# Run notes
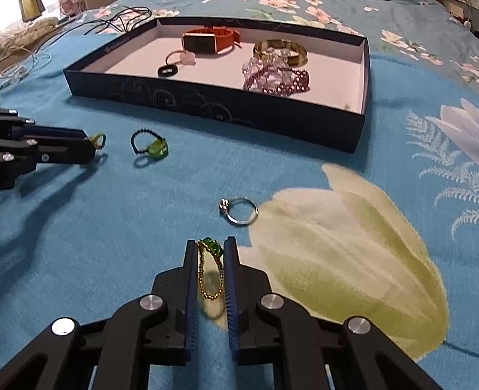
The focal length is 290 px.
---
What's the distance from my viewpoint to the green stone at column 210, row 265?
13.7 centimeters
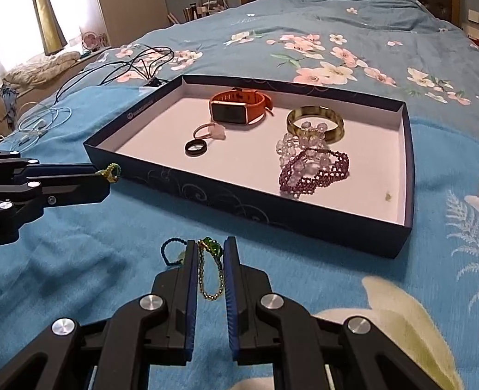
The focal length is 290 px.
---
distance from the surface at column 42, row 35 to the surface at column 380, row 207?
275.1 centimeters
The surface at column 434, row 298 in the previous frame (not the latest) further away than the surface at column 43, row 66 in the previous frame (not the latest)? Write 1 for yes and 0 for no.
0
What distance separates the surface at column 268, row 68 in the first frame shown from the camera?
24.2 centimeters
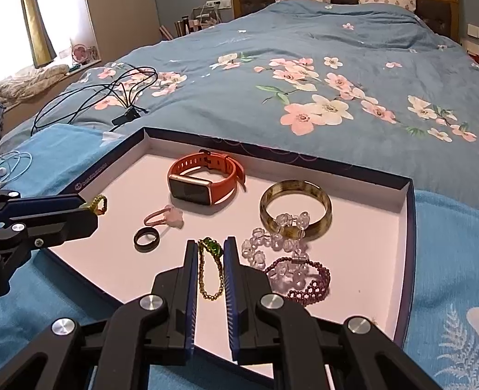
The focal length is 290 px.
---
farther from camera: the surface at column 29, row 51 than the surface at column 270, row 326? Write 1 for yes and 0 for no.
1
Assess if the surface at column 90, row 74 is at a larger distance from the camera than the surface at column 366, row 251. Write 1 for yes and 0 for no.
1
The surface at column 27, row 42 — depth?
166.7 centimeters
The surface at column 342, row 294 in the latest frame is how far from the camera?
17.9 centimeters
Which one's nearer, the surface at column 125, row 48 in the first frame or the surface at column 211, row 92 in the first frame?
the surface at column 211, row 92 in the first frame
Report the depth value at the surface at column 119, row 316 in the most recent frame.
7.0 centimeters
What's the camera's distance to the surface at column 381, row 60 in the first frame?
28.4 centimeters
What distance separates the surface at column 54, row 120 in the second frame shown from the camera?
39.1 centimeters
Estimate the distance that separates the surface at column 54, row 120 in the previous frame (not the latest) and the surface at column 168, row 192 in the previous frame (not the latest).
31.8 centimeters
